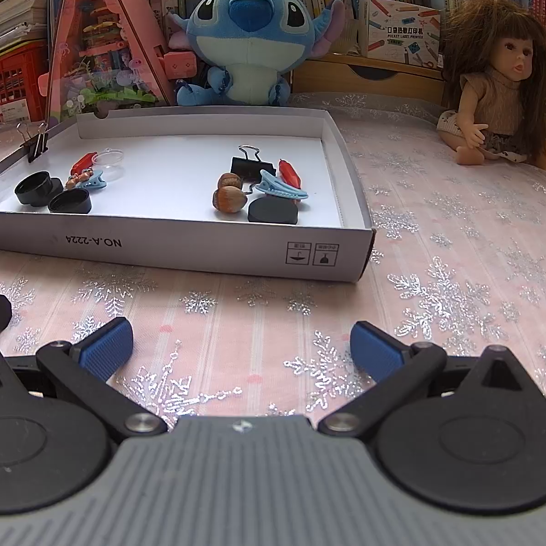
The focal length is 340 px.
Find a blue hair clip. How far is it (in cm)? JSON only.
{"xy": [269, 185], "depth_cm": 24.2}
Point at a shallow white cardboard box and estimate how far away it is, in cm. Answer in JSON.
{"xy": [132, 224], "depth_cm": 17.2}
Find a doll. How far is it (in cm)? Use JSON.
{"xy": [500, 58], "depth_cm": 28.8}
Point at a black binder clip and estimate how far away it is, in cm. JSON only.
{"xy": [246, 168], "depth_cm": 26.7}
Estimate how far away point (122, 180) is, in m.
0.28
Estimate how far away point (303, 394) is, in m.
0.13
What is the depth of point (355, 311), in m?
0.17
